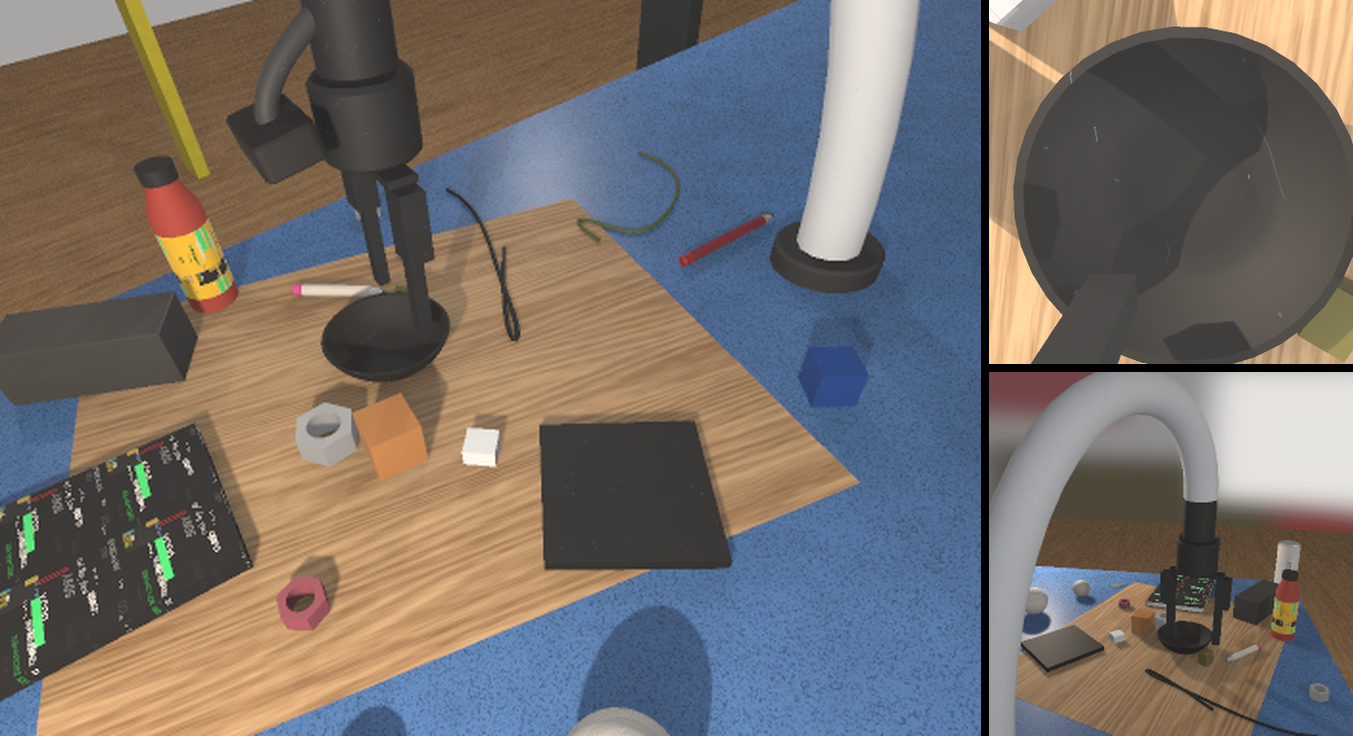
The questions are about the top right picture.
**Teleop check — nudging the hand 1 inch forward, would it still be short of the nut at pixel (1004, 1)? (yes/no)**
no

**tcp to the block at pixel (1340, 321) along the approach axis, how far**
0.3 inches

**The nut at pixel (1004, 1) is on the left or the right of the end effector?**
left

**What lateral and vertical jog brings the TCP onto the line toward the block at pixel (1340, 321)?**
right 1.1 inches and down 0.5 inches

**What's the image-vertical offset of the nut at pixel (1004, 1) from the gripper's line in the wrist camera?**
up 3.3 inches

